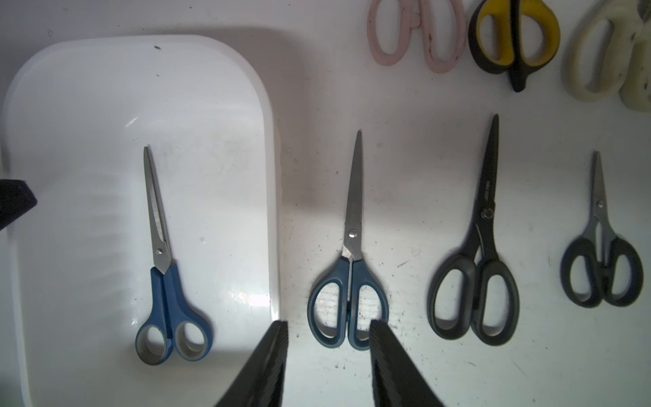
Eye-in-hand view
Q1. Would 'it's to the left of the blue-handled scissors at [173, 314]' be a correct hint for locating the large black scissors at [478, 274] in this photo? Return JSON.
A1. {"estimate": "no"}

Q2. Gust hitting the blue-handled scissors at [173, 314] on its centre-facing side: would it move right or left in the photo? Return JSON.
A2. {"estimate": "left"}

